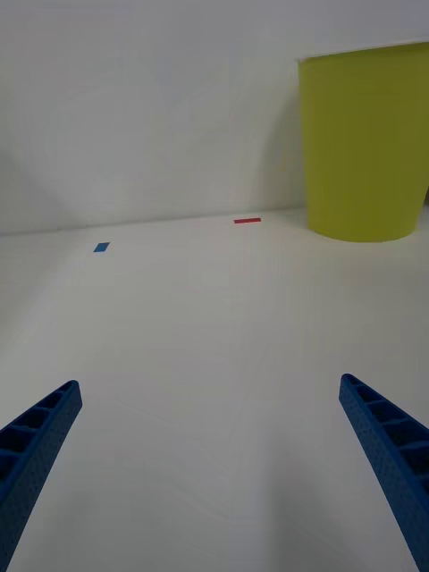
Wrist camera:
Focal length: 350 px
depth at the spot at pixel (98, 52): 20 inches.
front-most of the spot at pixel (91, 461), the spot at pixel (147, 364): The spot at pixel (91, 461).
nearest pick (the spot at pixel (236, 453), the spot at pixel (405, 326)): The spot at pixel (236, 453).
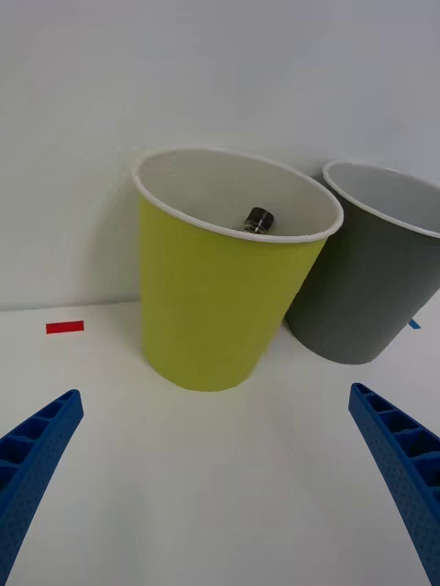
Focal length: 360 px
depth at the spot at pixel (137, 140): 15 inches.
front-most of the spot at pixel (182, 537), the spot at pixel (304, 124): The spot at pixel (182, 537).
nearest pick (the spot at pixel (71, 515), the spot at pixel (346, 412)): The spot at pixel (71, 515).
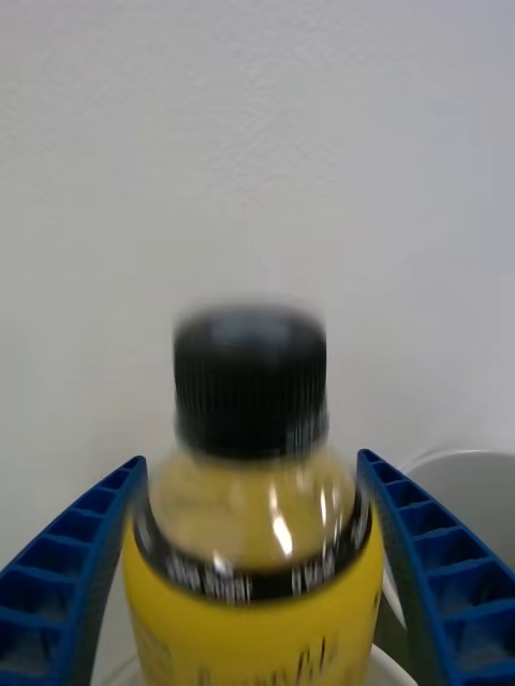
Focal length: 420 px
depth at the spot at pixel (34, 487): 7 inches.
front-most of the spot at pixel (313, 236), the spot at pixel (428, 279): The spot at pixel (313, 236).
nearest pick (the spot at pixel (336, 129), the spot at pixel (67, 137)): The spot at pixel (67, 137).
